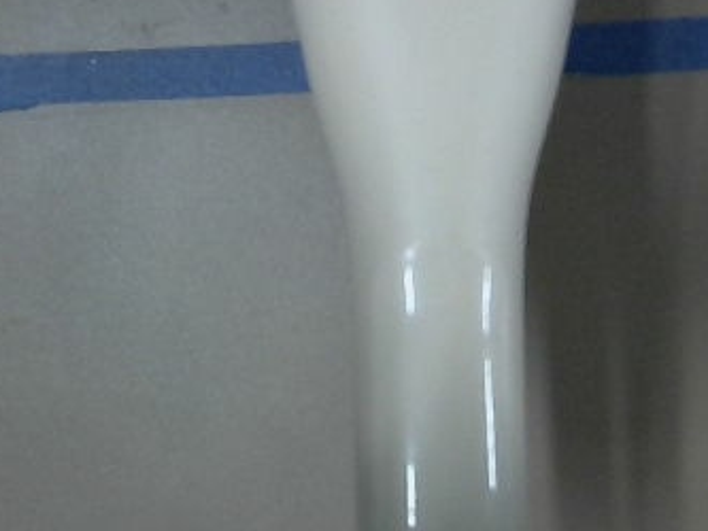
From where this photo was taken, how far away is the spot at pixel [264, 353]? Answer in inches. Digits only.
8.4
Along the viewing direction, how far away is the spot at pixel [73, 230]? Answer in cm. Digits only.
20.5
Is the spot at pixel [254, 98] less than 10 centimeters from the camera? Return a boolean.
false
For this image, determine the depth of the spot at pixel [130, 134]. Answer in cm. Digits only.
19.6
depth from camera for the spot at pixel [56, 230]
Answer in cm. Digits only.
20.5
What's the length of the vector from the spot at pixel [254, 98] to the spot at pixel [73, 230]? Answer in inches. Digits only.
1.9
